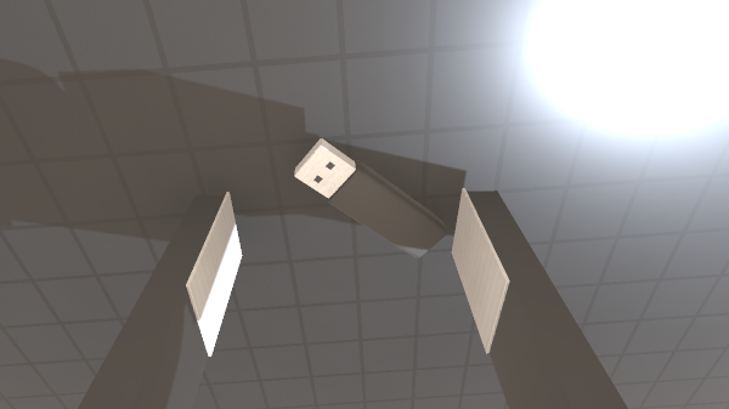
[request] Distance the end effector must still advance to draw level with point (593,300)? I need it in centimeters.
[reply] 0.8 centimeters
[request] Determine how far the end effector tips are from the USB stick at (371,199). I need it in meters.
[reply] 0.012 meters
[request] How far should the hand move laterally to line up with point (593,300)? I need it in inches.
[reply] right 3.6 inches
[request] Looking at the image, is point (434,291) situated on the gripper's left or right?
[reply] right
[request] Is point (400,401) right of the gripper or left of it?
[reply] right
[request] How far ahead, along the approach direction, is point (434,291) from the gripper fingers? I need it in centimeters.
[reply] 0.6 centimeters
